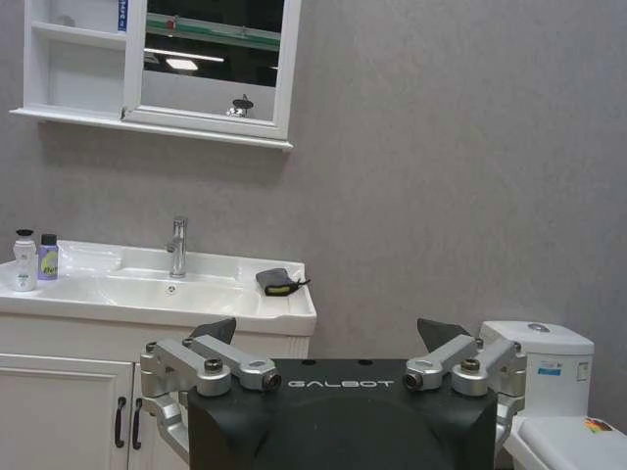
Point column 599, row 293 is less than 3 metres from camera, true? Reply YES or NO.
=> YES
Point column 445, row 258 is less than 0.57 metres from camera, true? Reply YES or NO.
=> NO
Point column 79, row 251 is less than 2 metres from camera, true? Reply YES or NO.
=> YES
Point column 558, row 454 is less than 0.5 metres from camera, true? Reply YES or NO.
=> NO
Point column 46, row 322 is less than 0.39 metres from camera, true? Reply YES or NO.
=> NO
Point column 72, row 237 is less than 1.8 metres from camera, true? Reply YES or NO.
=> YES
